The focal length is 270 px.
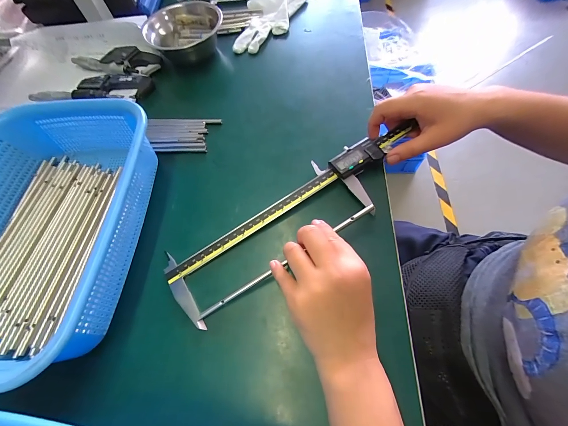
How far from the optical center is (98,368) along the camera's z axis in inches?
9.81

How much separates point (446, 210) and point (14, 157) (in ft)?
3.851

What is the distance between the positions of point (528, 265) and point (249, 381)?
0.843 feet

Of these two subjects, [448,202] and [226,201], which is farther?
[448,202]

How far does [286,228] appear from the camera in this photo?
297 mm

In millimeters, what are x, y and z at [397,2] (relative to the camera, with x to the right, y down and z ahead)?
(687, -1276, 1618)

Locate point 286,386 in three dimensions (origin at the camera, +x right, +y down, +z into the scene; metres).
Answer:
(0.002, 0.149, 0.230)

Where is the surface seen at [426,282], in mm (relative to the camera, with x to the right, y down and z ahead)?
(178, 87, 332)

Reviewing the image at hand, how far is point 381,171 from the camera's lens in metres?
0.312

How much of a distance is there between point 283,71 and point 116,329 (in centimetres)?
40.2

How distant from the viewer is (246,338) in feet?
0.821

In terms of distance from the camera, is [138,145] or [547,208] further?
[547,208]

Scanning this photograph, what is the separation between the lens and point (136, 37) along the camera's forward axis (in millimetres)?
442

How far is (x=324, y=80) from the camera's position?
1.322ft

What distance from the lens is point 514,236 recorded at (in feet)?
1.240

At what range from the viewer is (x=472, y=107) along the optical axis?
277mm

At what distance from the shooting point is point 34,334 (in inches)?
9.76

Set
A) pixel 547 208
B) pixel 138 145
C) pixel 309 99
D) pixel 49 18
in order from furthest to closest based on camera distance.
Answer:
pixel 547 208 > pixel 49 18 > pixel 309 99 > pixel 138 145

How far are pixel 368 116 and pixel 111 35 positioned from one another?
447mm

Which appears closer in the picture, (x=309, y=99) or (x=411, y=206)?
(x=309, y=99)

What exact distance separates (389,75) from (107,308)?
1.125 meters

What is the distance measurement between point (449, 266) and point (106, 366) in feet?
1.283

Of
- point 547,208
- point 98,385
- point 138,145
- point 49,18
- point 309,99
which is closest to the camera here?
point 98,385
